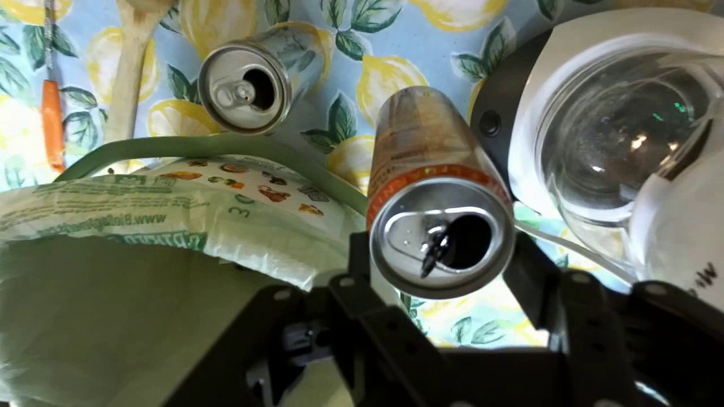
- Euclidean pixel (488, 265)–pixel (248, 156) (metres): 0.277
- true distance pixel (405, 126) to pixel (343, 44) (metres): 0.228
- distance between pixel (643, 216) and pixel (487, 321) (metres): 0.324
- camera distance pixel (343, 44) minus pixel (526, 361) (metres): 0.289
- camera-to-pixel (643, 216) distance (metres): 0.225
